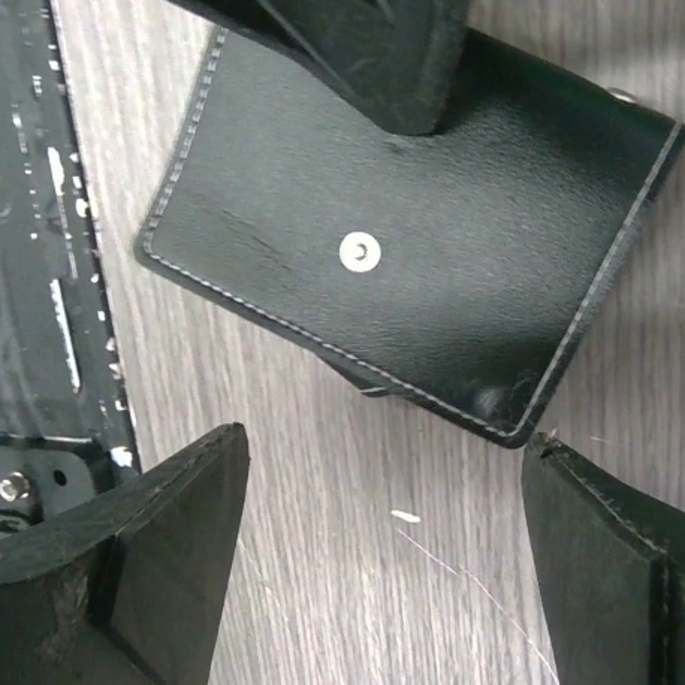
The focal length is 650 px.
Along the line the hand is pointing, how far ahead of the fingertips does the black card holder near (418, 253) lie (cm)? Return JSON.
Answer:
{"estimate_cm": 2.7}
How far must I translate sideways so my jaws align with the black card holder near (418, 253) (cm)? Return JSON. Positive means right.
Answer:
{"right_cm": 0.8}
